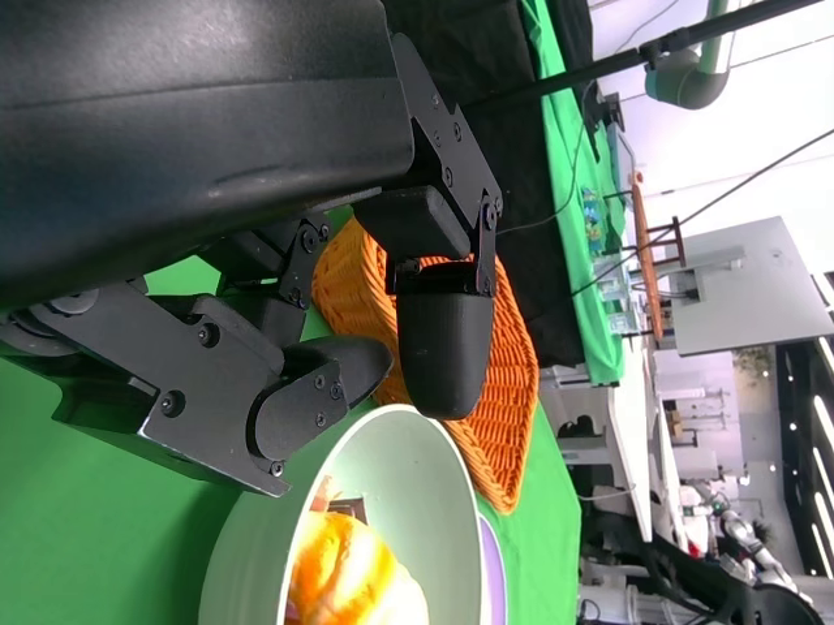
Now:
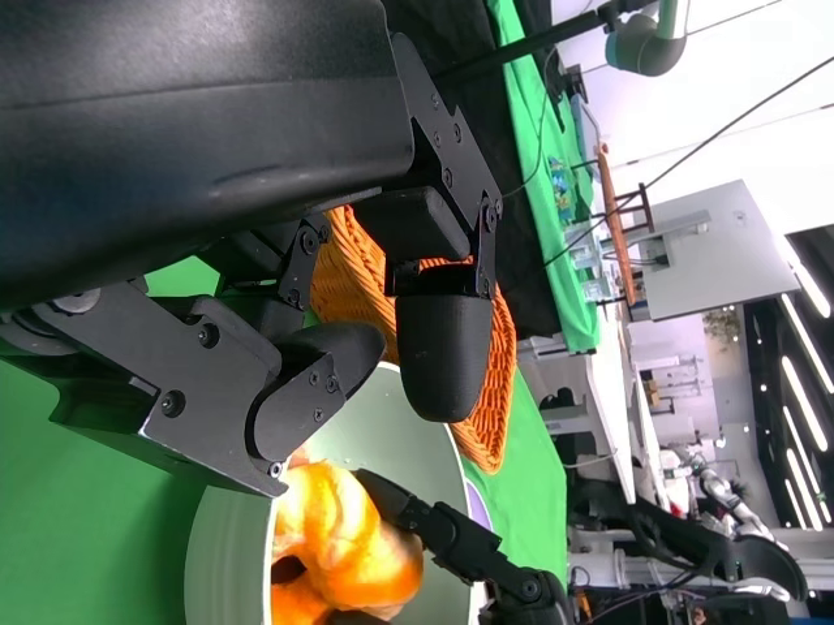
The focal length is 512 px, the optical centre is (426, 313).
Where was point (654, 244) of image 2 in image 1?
[685, 277]
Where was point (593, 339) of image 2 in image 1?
[617, 372]
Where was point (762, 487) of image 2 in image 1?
[787, 530]
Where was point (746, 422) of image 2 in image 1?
[772, 461]
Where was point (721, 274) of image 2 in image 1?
[753, 312]
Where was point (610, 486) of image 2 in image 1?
[626, 520]
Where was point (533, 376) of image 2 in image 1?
[554, 406]
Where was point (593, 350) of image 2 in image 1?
[616, 383]
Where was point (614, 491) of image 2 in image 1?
[630, 526]
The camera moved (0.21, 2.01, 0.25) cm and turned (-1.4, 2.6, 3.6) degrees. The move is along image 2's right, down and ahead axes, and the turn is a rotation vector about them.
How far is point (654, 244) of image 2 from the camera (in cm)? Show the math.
In image 1: (685, 277)
Lens distortion: small
Without the rotation = (685, 277) rotated by (1.4, -2.6, -3.6) degrees = (654, 250)
Parallax in y = 250 − 244 = 6 px, too small to triangulate
Depth ≈ 156.0 cm
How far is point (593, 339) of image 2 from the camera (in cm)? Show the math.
In image 1: (617, 372)
Lens distortion: small
Without the rotation = (617, 372) rotated by (1.4, -2.6, -3.6) degrees = (593, 347)
Parallax in y = 347 − 339 = 8 px, too small to triangulate
Depth ≈ 112.2 cm
